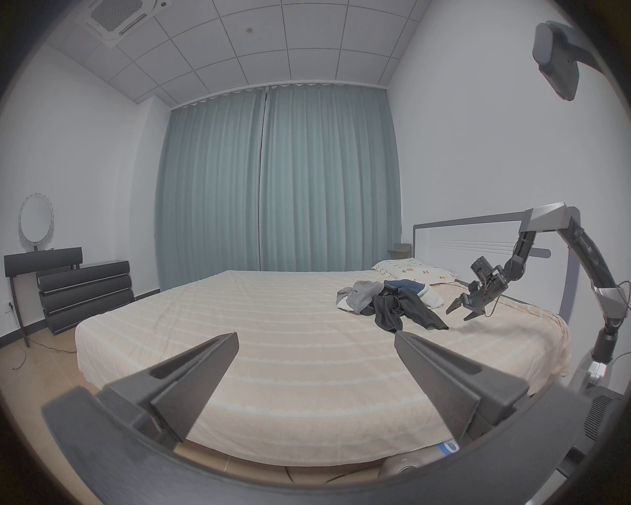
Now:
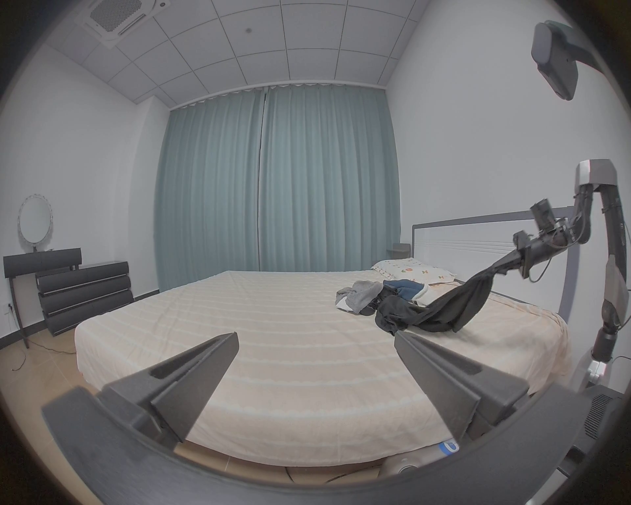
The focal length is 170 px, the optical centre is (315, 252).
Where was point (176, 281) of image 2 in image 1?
[177, 280]
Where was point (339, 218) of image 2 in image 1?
[340, 217]
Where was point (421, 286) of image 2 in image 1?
[422, 286]
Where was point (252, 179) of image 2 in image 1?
[253, 178]
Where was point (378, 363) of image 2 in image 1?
[378, 363]
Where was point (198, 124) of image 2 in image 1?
[199, 124]
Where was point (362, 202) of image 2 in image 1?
[363, 201]
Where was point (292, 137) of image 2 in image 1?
[293, 137]
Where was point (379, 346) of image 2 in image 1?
[379, 346]
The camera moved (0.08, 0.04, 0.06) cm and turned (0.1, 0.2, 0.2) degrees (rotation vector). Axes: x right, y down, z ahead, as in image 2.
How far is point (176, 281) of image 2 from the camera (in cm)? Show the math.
Match in image 1: (177, 280)
Lens distortion: too large to triangulate
Estimated depth: about 194.7 cm
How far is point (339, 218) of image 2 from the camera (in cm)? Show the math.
Match in image 1: (340, 217)
Lens distortion: small
Without the rotation = (340, 217) rotated by (-0.1, -0.2, -0.2) degrees = (339, 217)
Parallax in y = 217 - 218 = -1 px, too small to triangulate
Estimated depth: about 190.9 cm
